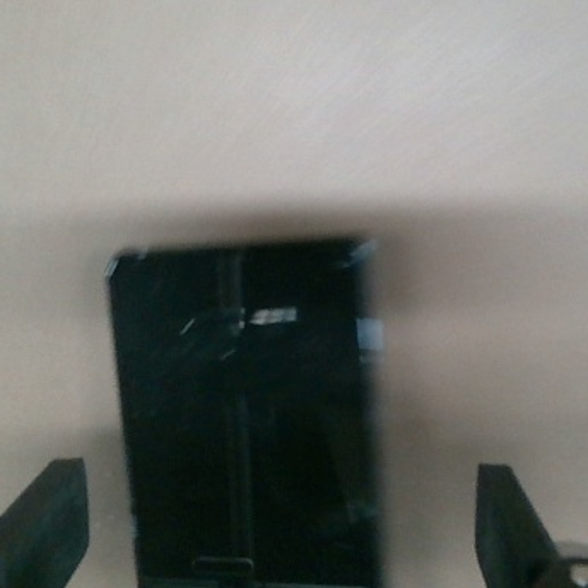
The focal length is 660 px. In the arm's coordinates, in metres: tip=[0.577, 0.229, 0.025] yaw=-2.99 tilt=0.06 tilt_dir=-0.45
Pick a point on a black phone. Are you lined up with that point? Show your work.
Black phone: at (243, 390)
Going straight down, the gripper lands at: (295, 452)
Gap right in the picture ≈ -0.015 m
Gap up in the picture ≈ 0.017 m
Picture right, in the arm's axes = (cos(yaw), sin(yaw)) = (cos(-2.99), sin(-2.99)) = (-0.989, -0.151)
Picture up, in the arm's axes = (-sin(yaw), cos(yaw)) = (0.151, -0.989)
Move = gap right × picture right + gap up × picture up = -0.015 × (-0.989, -0.151) + 0.017 × (0.151, -0.989) = (0.017, -0.015) m
Target = tip + move = (0.577, 0.229) + (0.017, -0.015) = (0.594, 0.214) m
Length of the move = √(0.017² + (-0.015)²) = 0.023 m
Lined up (within 0.02 m)? 0.023 ≥ 0.02, so no
